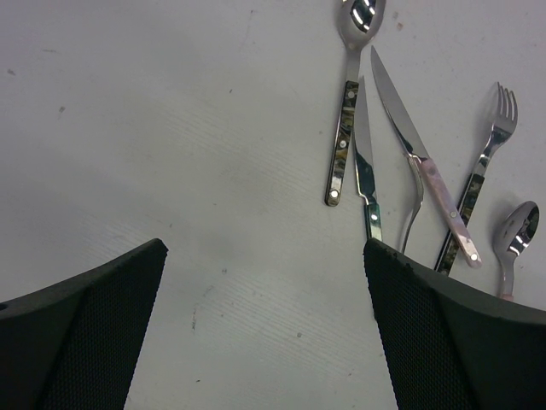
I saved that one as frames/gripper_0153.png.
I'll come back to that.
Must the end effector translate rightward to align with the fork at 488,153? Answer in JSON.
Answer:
{"value": true}
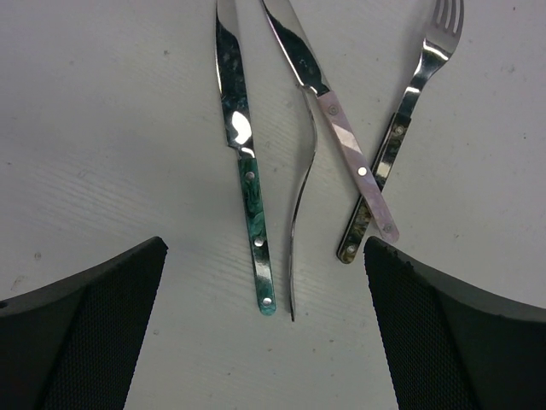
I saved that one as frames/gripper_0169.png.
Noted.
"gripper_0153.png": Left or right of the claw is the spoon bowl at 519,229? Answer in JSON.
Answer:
{"value": "right"}
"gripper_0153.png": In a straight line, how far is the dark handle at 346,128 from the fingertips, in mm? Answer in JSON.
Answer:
{"value_mm": 194}
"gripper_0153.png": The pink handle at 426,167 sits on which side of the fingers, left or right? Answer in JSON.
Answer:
{"value": "right"}
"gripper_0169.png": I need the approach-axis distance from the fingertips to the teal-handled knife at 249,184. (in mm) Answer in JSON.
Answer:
{"value_mm": 81}
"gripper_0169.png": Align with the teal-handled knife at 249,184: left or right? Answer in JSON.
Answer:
{"value": "left"}
